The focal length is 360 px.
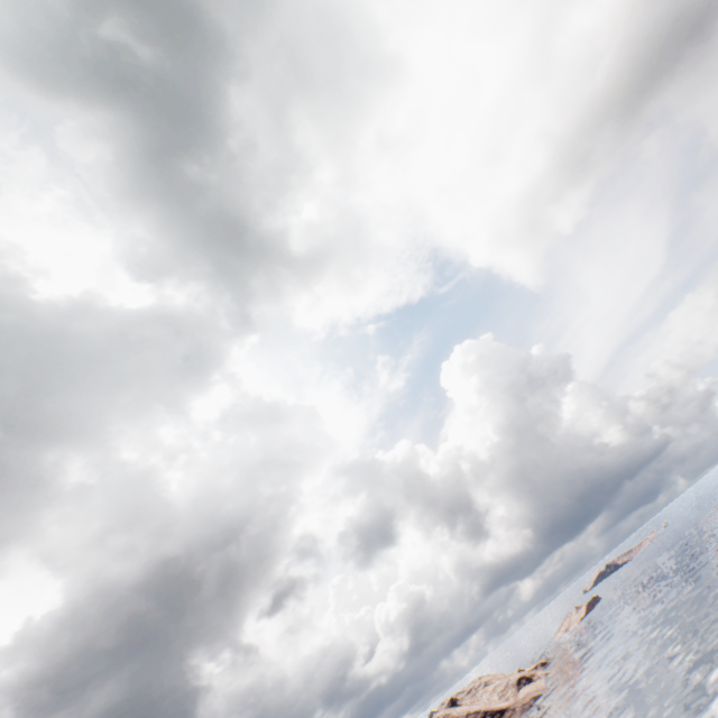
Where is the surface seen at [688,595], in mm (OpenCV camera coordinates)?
(72114, 51721, 78625)

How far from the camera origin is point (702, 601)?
227 feet

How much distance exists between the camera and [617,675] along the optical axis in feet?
225

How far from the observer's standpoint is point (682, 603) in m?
77.0

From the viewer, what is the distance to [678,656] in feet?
187

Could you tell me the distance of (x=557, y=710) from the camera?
76562 mm

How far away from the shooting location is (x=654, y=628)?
75.9 meters

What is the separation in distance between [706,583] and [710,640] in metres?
31.6

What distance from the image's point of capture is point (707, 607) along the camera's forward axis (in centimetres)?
6525

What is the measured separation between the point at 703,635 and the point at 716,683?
18013mm

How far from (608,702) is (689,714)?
2555 centimetres

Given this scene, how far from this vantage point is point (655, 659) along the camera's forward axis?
204 feet

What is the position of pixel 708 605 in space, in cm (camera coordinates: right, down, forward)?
(6400, 4510, 6575)

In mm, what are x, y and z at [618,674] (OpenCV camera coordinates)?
(49646, 60369, 68625)

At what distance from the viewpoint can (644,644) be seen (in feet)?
238
